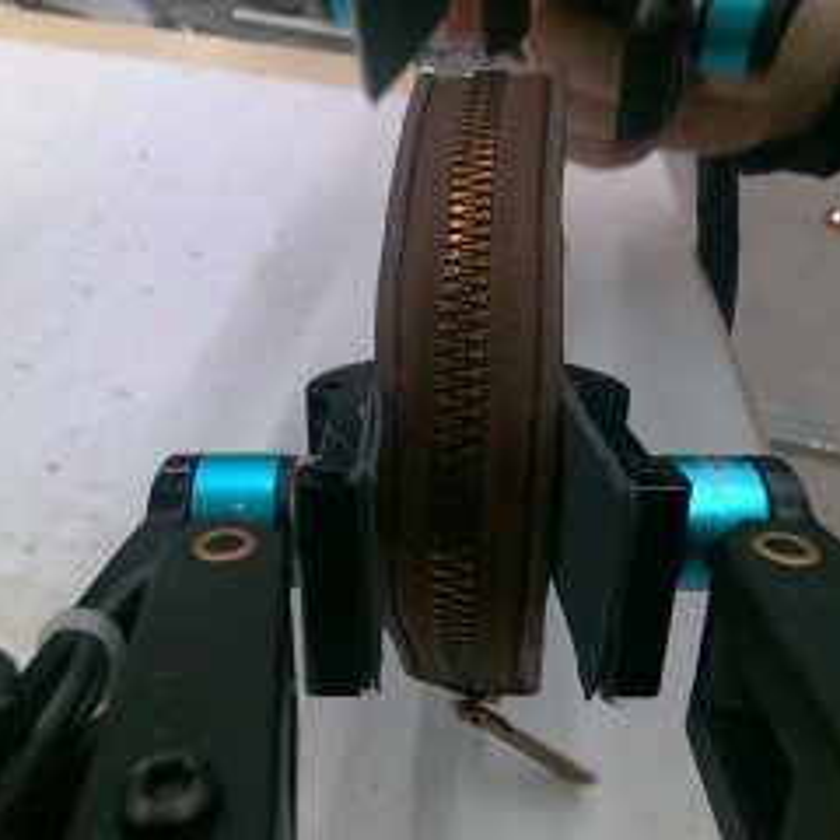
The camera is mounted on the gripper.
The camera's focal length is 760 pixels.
Give a pixel on the pouch, and its distance along the optical axis in inches. Don't guess: give 'skip' if it isn't shown.
Answer:
x=467, y=351, 3.6 inches
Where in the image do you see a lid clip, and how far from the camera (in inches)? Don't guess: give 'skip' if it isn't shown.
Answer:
skip
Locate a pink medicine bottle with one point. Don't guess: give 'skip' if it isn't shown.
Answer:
skip
